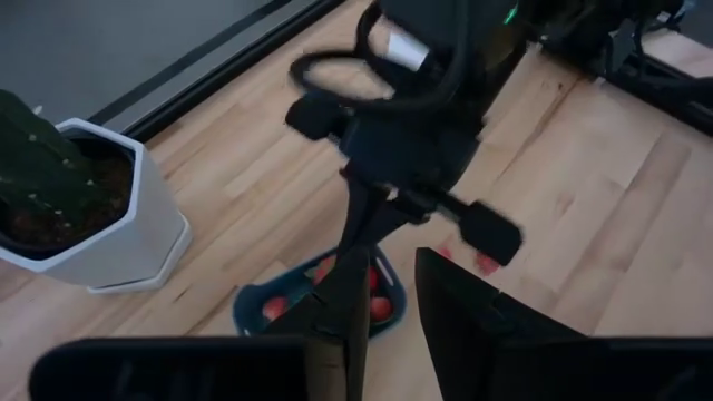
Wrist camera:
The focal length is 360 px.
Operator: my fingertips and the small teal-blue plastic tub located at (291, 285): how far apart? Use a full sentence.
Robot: The small teal-blue plastic tub located at (291, 285) lies roughly 292 mm from the fingertips.
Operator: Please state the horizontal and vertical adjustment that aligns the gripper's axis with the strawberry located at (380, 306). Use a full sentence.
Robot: In the end effector's frame, pointing the fingers straight at the strawberry located at (380, 306) calls for a shift of 11 mm to the right and 171 mm down.
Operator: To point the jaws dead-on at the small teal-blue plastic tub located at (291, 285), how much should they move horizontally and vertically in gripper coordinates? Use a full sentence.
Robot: The alignment correction needed for the small teal-blue plastic tub located at (291, 285) in the gripper frame is 83 mm to the left and 156 mm down.
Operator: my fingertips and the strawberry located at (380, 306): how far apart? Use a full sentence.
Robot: The strawberry located at (380, 306) lies roughly 276 mm from the fingertips.
